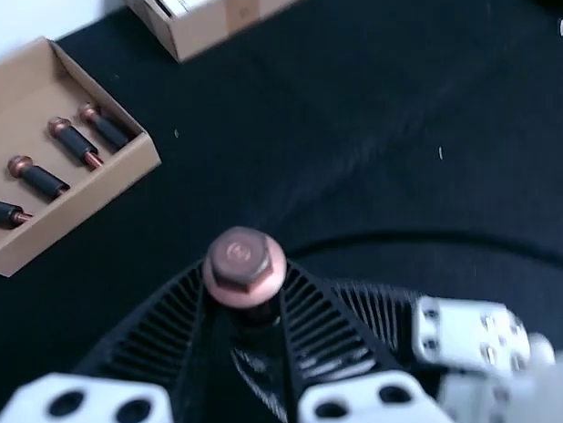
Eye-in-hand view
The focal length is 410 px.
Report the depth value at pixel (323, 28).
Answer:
36.8 cm
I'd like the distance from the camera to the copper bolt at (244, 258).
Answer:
10.4 cm
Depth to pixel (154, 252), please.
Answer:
27.8 cm
